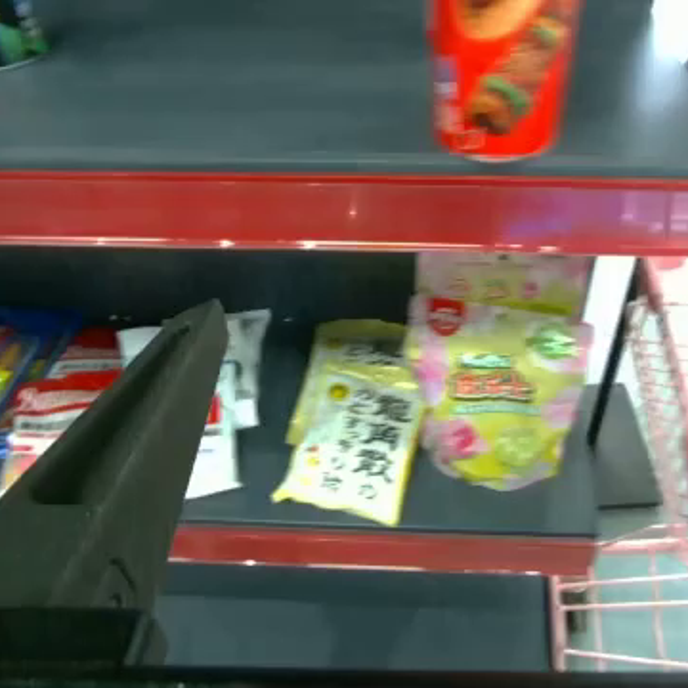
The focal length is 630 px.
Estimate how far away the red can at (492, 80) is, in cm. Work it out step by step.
True size ≈ 6.4 cm
Edge pixels: (434, 80), (564, 80)
Size in the image = 564 - 434 = 130 px
Depth = focal length · true size / size in the image = 630 · 6.4 / 130 = 31.0 cm
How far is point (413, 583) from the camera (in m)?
0.998
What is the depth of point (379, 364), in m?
0.760
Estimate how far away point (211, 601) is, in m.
0.989
